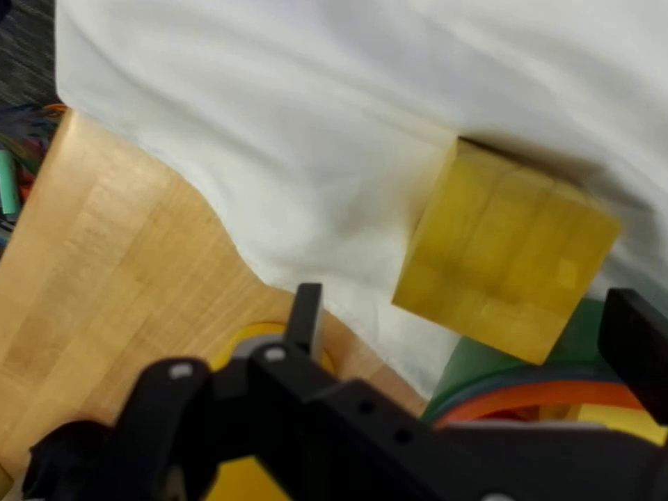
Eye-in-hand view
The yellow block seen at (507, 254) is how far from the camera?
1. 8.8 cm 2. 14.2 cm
2

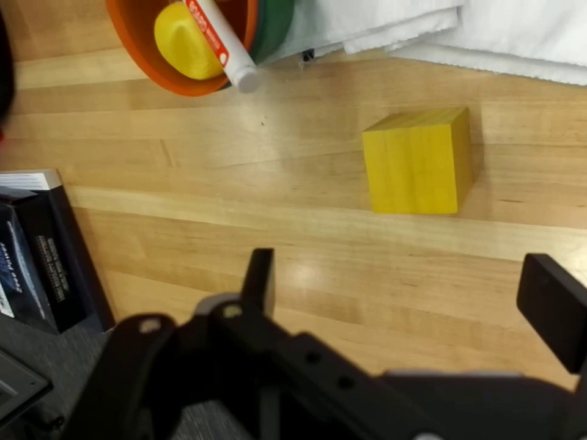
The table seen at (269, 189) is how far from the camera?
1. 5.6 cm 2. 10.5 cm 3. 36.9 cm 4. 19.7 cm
3

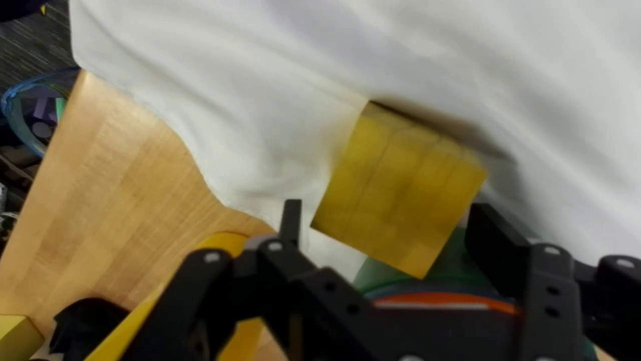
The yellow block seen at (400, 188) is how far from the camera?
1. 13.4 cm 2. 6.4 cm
1

